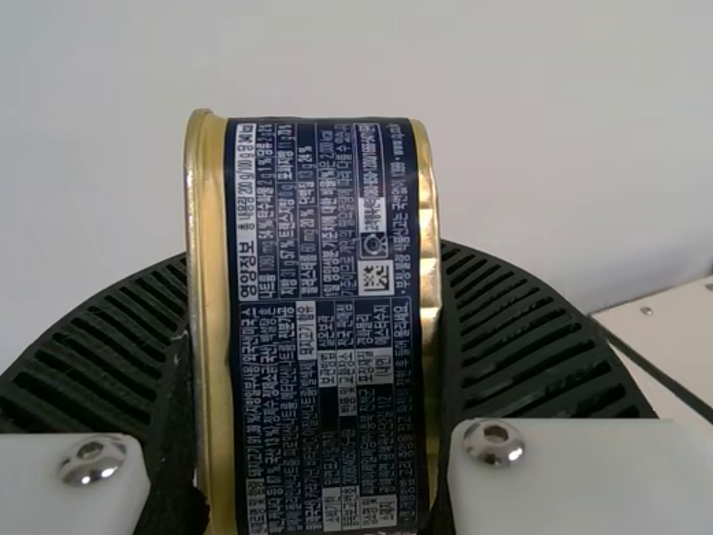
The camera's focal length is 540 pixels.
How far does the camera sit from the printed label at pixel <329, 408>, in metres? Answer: about 0.101 metres
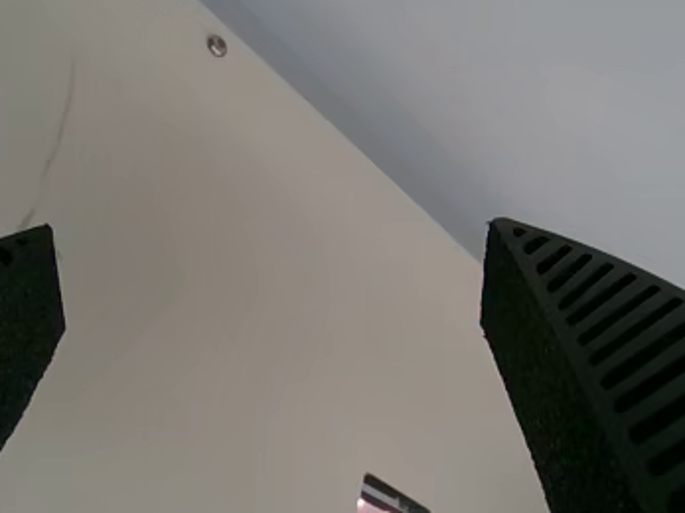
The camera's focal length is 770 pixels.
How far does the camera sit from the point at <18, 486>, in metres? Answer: about 0.304 metres
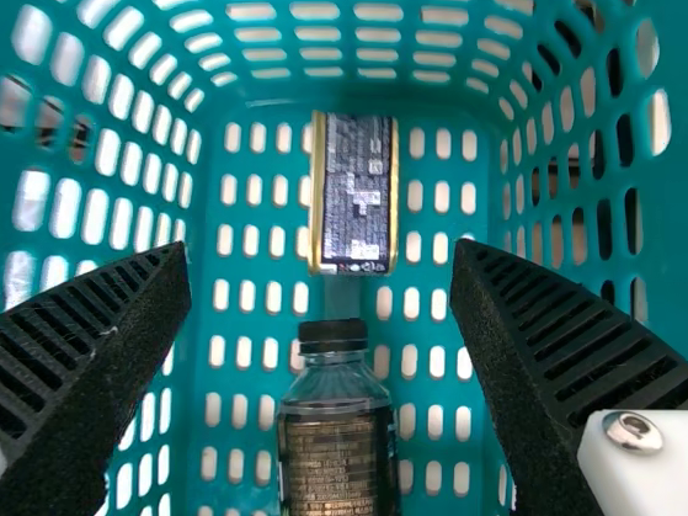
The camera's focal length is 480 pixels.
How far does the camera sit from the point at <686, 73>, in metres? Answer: about 0.152 metres
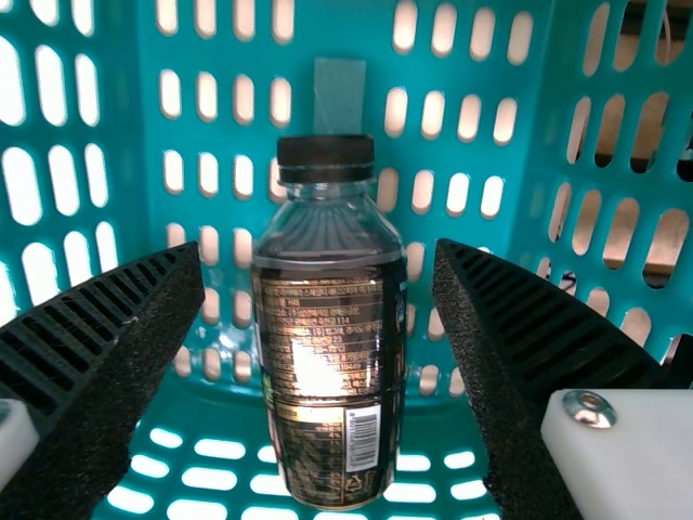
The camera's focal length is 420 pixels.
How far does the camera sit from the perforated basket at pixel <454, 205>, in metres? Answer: about 0.224 metres
